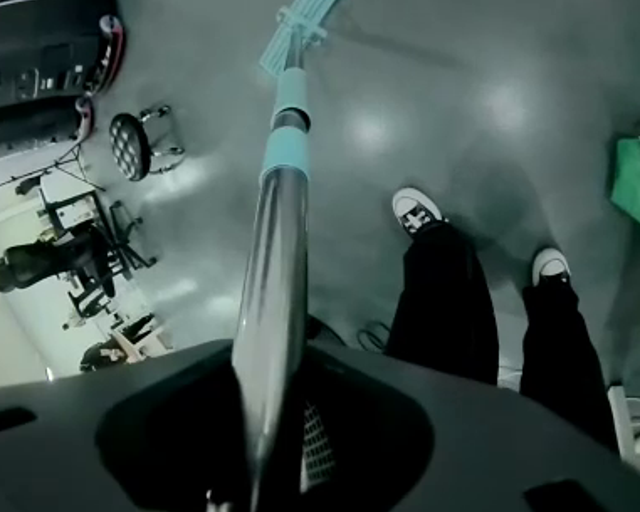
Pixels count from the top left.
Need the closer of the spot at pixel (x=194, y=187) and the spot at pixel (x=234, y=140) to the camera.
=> the spot at pixel (x=234, y=140)
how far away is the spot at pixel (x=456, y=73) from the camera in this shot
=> ~20 inches
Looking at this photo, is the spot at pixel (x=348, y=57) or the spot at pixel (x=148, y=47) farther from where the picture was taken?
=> the spot at pixel (x=148, y=47)
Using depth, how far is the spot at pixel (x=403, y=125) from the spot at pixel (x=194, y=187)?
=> ~40 inches
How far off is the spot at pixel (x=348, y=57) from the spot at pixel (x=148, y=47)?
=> ~41 inches
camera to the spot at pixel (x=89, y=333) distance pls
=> ~183 inches
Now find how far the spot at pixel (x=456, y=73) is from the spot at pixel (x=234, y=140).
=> ~31 inches
